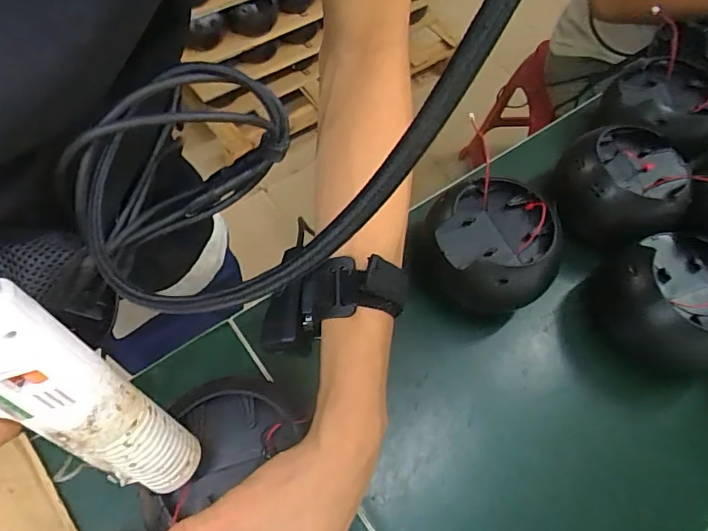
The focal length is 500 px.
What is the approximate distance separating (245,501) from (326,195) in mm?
180

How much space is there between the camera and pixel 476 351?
0.49m

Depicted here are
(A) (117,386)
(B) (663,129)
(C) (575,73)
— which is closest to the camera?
(A) (117,386)

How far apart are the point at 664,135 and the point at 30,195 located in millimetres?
582

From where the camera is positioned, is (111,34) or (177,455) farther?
(177,455)

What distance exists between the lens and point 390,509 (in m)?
0.41

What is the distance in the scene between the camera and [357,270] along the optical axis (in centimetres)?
28.9

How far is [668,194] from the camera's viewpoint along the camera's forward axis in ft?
1.64

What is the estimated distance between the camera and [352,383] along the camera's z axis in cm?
27.3

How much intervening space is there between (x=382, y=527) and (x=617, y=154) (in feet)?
1.43

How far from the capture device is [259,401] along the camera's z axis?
1.183ft

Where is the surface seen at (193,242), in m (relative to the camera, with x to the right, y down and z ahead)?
(-0.133, -0.019, 0.412)

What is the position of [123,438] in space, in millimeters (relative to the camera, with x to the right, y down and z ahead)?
(-124, 93, 267)

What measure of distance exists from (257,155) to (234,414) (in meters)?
0.19

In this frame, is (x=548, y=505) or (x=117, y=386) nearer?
(x=117, y=386)

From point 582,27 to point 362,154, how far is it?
0.90m

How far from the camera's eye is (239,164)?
31.3 cm

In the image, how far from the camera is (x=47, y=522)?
0.38m

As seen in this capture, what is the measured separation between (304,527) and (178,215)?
7.73 inches

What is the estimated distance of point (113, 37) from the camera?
0.20 metres

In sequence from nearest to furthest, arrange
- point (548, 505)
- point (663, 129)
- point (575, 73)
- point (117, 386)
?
1. point (117, 386)
2. point (548, 505)
3. point (663, 129)
4. point (575, 73)

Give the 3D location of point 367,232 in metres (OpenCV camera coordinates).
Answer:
(0.008, -0.019, 0.288)

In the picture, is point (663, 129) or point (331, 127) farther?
point (663, 129)
